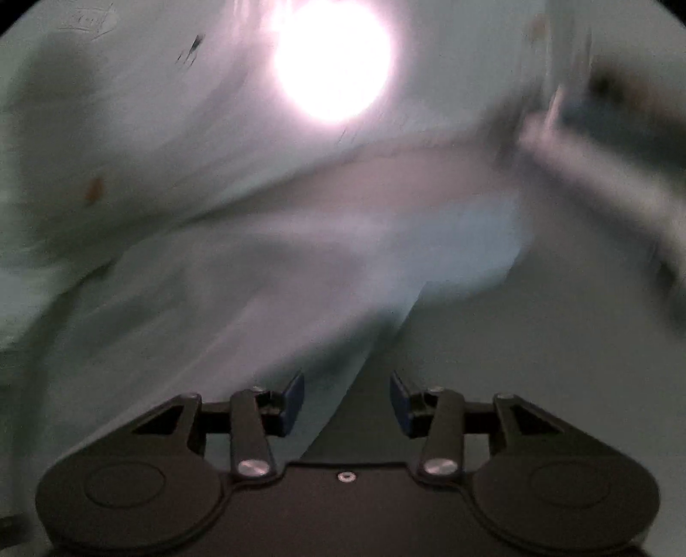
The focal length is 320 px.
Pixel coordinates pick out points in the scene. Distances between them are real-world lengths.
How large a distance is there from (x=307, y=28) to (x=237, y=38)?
102mm

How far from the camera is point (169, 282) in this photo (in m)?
0.416

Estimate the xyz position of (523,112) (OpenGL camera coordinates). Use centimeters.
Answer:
(34.3, 36.8, -49.0)

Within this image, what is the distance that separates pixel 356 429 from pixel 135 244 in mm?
526

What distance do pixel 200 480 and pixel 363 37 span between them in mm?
538

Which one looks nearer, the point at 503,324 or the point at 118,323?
the point at 503,324

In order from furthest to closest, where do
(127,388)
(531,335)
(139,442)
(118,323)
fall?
1. (118,323)
2. (127,388)
3. (531,335)
4. (139,442)

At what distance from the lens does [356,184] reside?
1.647ft

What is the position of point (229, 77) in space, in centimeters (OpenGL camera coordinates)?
(-17.6, 32.1, -36.2)

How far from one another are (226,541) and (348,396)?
0.760ft

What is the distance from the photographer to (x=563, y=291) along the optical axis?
28.1cm

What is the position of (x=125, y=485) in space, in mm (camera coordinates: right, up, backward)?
(-43, -36, -42)

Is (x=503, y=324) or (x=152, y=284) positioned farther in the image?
(x=152, y=284)

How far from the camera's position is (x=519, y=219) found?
366mm

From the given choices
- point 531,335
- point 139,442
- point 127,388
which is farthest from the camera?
point 127,388

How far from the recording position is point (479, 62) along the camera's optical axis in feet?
1.379

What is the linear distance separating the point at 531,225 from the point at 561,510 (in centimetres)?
39.4

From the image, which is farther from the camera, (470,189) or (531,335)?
(470,189)

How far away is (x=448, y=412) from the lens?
81 millimetres

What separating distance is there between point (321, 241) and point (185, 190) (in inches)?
11.00

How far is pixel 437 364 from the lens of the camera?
267 millimetres

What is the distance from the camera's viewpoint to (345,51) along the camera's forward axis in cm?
38.0

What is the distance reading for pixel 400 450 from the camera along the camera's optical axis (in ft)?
0.710
